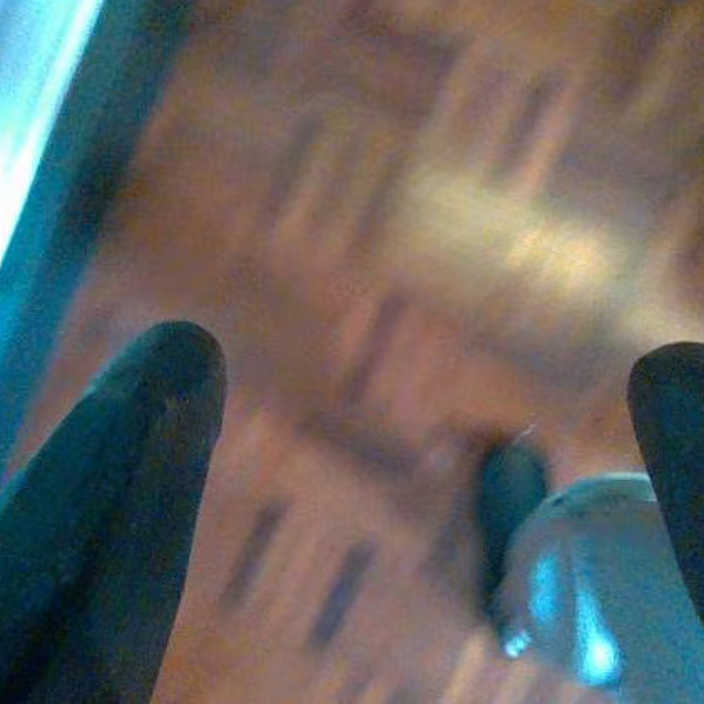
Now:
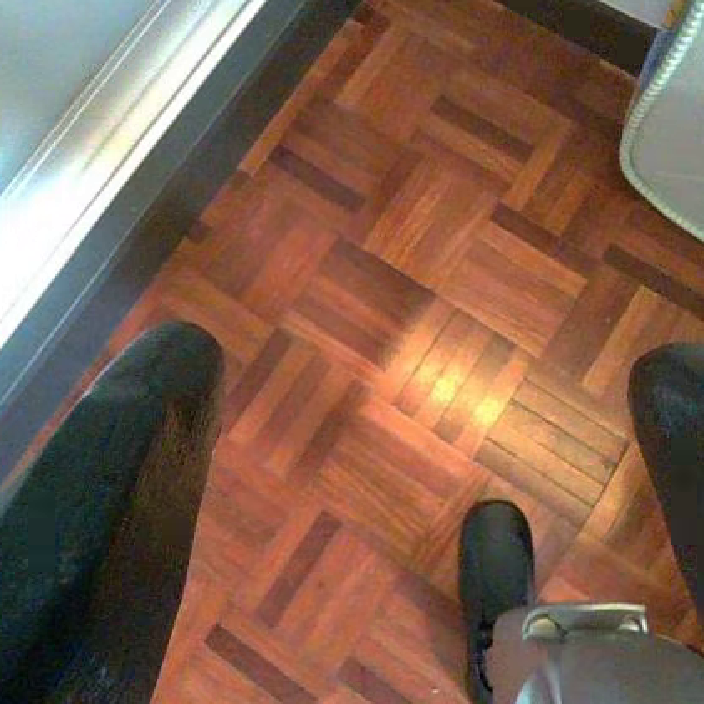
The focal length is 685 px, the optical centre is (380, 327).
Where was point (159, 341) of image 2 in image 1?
on the gripper
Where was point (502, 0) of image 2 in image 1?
out of view
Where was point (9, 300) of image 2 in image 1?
[23, 138]
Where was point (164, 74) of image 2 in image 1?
out of view
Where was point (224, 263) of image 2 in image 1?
[230, 61]
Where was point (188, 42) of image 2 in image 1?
out of view
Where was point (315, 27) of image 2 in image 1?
out of view
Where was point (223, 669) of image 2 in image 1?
[330, 456]
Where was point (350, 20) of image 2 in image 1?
out of view
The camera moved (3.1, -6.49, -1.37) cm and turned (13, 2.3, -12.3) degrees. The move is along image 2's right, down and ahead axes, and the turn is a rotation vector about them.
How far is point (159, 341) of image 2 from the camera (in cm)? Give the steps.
Same point in image 1: it moves with the camera, so can't triangulate
Depth by eye ≈ 9.4 cm
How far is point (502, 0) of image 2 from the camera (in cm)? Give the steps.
Same point in image 1: out of view, so can't triangulate
Depth by eye ≈ 75.7 cm
